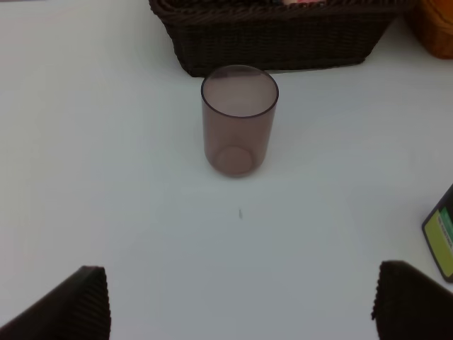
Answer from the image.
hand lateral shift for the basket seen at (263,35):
0.036 m right
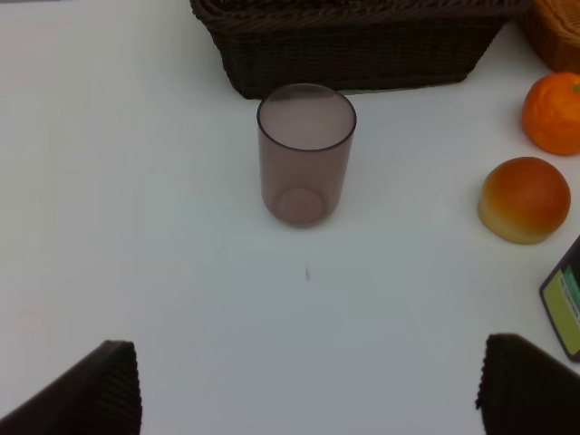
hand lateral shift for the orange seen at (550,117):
0.216 m right
